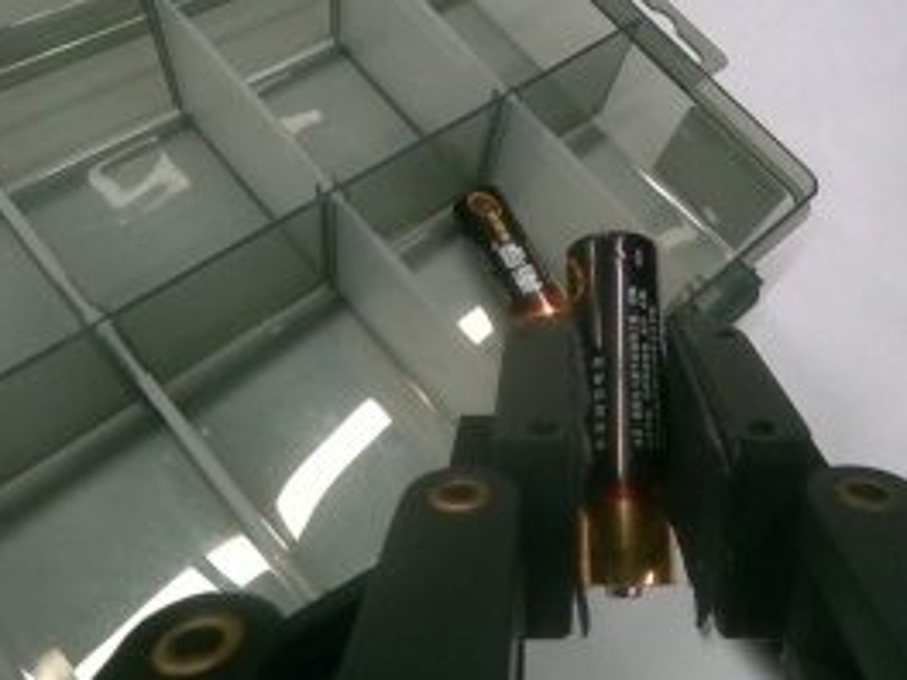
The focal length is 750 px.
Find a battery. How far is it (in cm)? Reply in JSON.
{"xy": [613, 255], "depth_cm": 9.3}
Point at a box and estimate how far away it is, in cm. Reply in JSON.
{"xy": [163, 307], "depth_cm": 13.7}
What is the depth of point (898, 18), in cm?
28.9
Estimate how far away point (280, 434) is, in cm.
16.7
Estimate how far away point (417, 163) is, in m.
0.166
